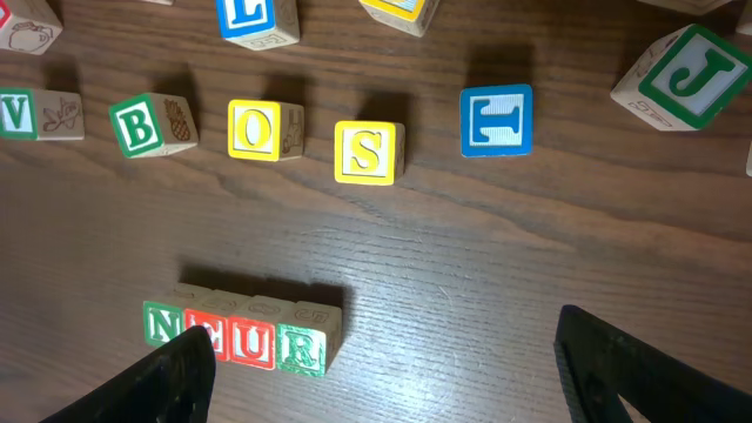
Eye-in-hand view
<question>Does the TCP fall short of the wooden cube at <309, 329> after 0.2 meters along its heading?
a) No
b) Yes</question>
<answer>a</answer>
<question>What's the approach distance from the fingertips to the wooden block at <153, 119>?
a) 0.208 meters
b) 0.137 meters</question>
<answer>b</answer>
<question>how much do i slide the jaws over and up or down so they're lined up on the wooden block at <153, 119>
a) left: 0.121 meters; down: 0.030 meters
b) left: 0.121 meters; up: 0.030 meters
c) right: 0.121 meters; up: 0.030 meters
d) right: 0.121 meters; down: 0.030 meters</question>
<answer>b</answer>
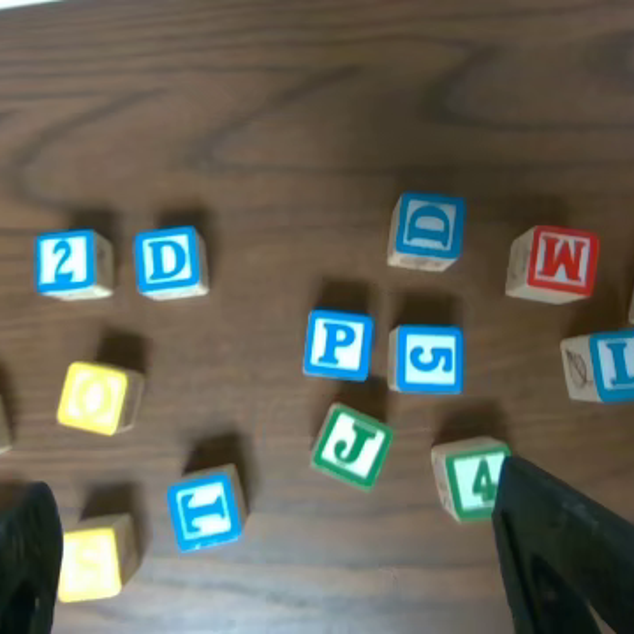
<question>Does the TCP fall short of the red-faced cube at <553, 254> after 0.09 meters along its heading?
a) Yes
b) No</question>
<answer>a</answer>
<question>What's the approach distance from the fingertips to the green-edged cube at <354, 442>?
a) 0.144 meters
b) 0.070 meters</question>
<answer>a</answer>
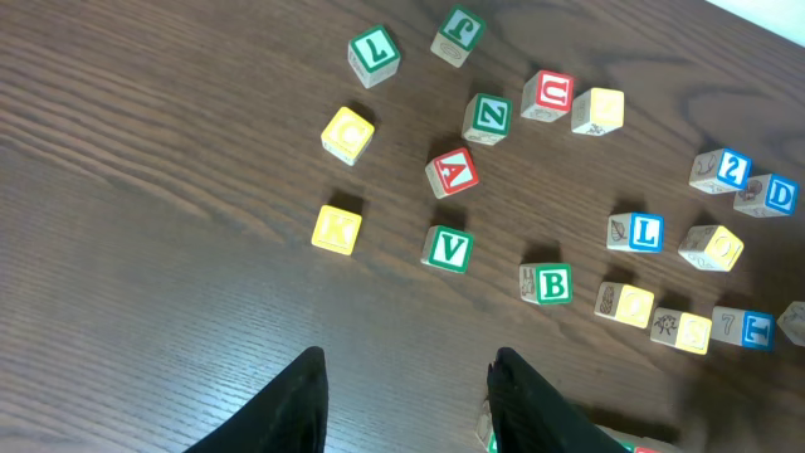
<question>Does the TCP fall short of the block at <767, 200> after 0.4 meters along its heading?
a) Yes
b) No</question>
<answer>b</answer>
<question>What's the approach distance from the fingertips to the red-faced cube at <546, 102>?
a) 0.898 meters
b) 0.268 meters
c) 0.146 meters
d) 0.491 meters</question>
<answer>b</answer>
